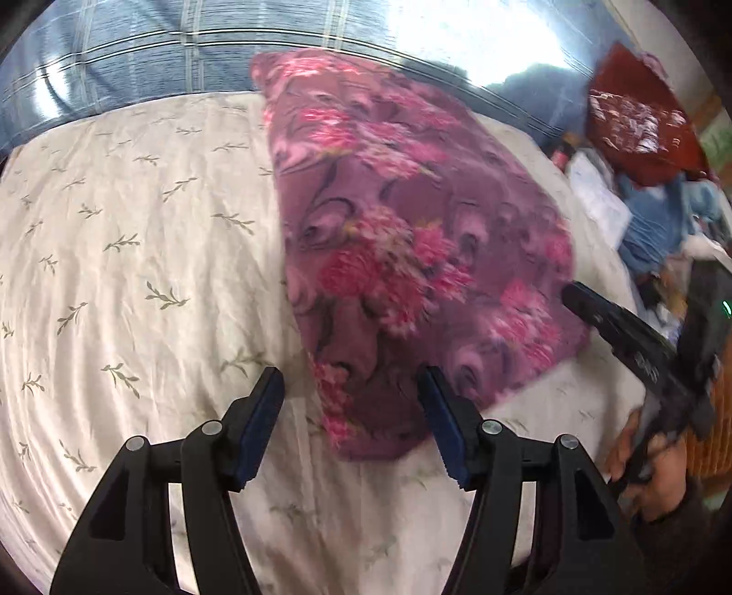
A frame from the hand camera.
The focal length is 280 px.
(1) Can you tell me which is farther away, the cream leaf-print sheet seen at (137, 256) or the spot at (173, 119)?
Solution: the spot at (173, 119)
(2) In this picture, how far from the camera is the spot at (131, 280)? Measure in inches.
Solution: 4.6 in
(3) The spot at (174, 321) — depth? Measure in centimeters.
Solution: 11.5 cm
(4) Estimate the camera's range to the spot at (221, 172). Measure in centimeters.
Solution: 16.0 cm
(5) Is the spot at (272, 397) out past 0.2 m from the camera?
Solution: nope
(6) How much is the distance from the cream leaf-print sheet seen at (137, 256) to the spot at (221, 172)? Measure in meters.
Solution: 0.079 m
